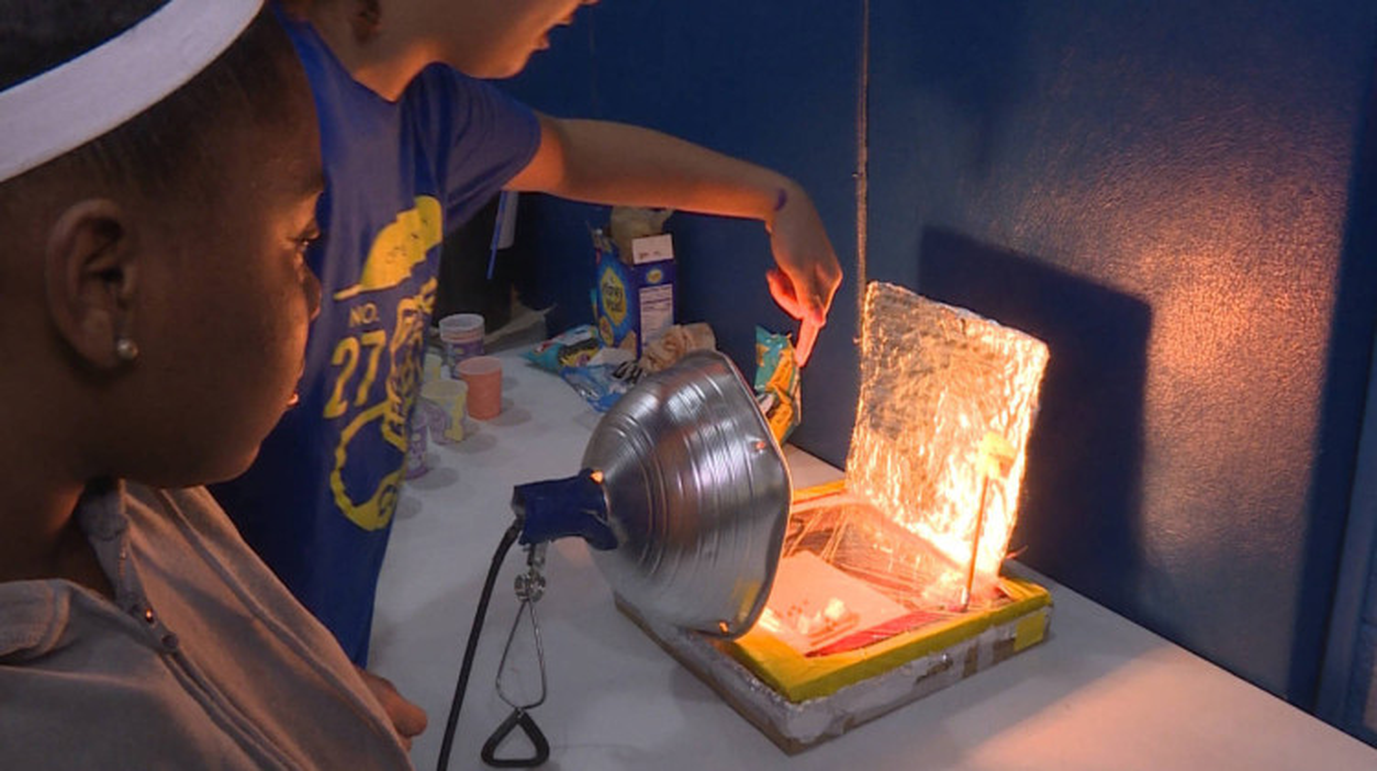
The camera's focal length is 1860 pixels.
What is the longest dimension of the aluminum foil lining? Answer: 0.31 m
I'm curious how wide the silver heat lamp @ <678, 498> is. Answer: 0.24 m
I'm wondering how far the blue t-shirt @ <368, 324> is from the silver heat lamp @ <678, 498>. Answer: 0.35 m
